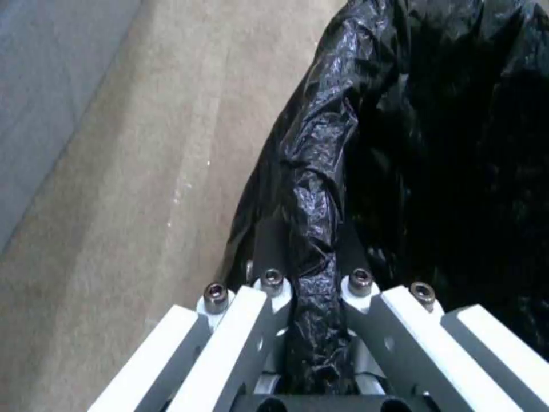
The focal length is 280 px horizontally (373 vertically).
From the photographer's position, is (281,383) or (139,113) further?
(139,113)

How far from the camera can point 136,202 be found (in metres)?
0.417

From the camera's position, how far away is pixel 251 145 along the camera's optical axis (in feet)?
1.627

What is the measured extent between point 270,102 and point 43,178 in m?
0.366

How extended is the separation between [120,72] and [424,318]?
1.808 ft

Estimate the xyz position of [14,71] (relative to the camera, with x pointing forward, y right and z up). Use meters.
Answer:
(0.282, -0.263, 0.103)

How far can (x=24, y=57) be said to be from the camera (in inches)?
11.41

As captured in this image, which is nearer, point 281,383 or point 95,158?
point 281,383

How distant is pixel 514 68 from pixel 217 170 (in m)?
0.385

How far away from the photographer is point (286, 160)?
0.376 feet

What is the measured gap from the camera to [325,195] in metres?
0.107

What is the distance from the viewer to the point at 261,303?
8.2cm

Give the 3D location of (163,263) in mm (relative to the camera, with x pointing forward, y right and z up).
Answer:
(398, -159, -59)

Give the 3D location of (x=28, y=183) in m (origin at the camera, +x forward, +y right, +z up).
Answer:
(0.361, -0.319, 0.024)

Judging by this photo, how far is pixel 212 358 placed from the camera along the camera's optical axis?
0.068 meters

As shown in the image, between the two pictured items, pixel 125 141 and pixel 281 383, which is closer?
pixel 281 383

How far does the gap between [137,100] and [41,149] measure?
152mm

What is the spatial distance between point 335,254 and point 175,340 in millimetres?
56

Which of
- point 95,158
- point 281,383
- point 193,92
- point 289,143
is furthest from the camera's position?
point 193,92

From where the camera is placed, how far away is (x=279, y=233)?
11.0cm

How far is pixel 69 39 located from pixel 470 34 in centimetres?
42.9

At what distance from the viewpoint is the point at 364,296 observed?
9.1 cm

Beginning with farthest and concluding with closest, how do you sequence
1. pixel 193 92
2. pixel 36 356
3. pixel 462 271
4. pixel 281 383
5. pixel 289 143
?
pixel 193 92
pixel 36 356
pixel 462 271
pixel 289 143
pixel 281 383
